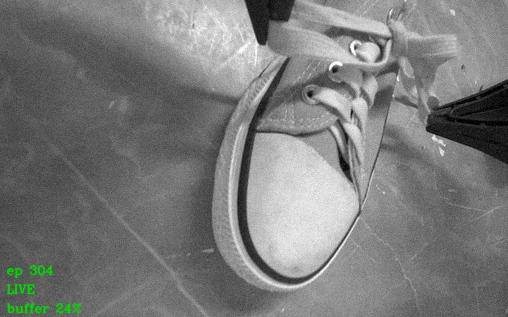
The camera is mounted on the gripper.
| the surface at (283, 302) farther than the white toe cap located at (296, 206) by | 1.7 inches |
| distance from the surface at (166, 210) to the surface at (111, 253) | 1.1 inches |
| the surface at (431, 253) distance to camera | 7.6 inches |
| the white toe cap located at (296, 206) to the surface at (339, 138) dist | 1.5 inches |
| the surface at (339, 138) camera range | 4.1 inches |
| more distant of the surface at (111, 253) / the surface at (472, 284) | the surface at (472, 284) |
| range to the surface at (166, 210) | 4.6 inches |
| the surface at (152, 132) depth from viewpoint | 4.6 inches |
